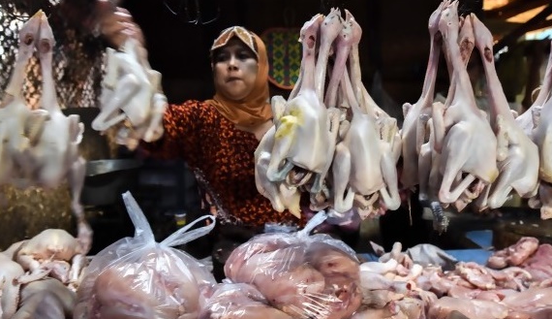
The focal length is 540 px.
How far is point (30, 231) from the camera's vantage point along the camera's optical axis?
7.66ft

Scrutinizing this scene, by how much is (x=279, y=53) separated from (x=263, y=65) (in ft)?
1.36

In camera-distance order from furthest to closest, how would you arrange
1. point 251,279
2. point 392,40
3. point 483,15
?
point 392,40 > point 483,15 > point 251,279

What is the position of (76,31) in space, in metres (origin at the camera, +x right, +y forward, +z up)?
(-0.69, 1.87, 0.44)

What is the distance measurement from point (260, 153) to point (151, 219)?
53.0 inches

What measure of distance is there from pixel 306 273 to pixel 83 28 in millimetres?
1079

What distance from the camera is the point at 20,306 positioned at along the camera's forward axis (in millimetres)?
1388

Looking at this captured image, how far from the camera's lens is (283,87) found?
2436 millimetres

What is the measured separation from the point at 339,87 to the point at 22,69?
0.71 meters

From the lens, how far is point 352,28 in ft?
4.16

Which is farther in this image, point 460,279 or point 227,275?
point 460,279

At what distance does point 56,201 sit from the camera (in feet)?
7.53

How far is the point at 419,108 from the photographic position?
4.43 ft

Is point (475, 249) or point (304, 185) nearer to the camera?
point (304, 185)

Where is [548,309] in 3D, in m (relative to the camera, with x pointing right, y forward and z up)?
(0.86, 1.65, -0.47)

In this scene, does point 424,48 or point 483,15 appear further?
point 424,48

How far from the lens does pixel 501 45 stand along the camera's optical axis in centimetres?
191

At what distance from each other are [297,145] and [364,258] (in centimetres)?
148

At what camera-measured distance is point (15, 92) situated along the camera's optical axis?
117cm

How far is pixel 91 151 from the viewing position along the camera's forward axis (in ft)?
6.87

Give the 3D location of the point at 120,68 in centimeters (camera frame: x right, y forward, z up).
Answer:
(-33, 116, 19)

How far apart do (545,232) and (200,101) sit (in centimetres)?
188

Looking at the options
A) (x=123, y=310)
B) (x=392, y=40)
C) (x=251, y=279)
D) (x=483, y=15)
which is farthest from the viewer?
(x=392, y=40)
